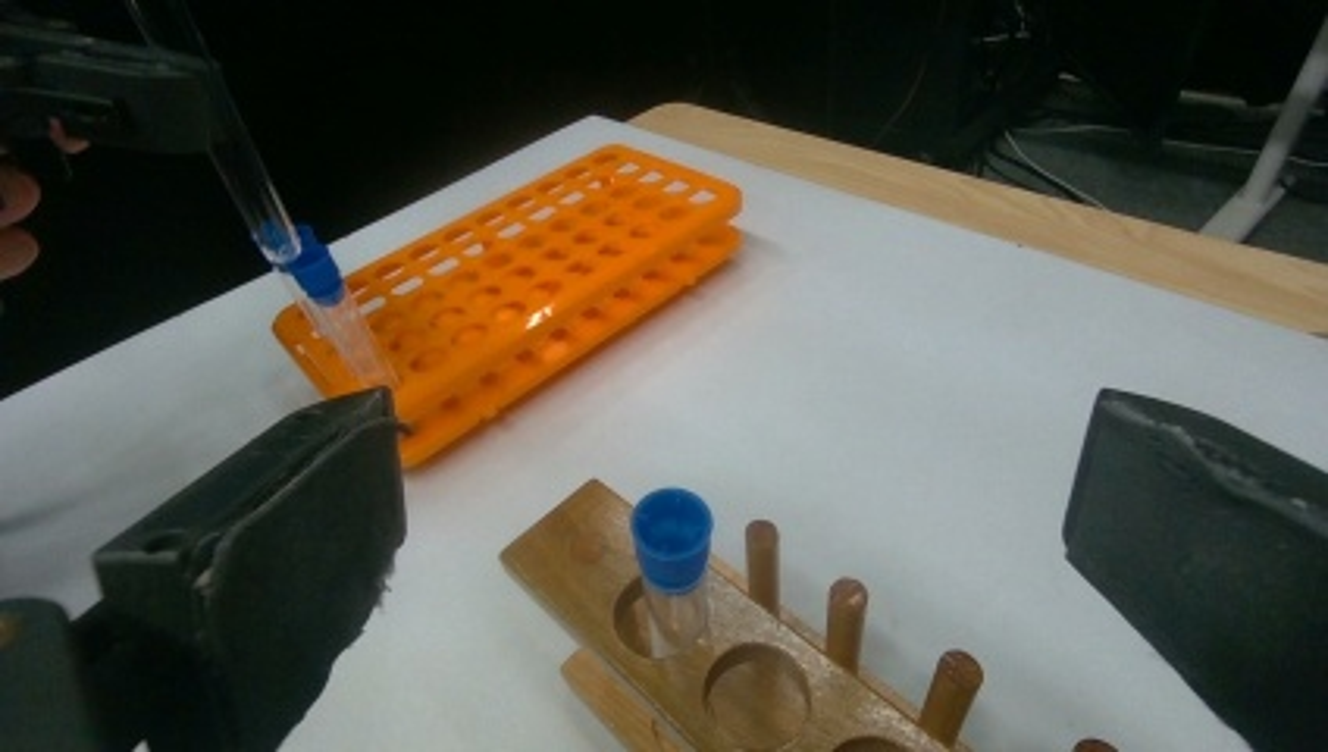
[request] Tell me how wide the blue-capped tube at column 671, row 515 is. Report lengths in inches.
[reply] 0.5 in
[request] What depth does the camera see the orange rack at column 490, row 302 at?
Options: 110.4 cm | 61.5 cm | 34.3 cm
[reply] 34.3 cm
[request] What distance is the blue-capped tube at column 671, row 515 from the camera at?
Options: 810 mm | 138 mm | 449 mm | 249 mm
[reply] 138 mm
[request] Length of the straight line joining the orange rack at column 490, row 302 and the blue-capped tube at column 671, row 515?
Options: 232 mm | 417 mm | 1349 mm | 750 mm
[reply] 232 mm
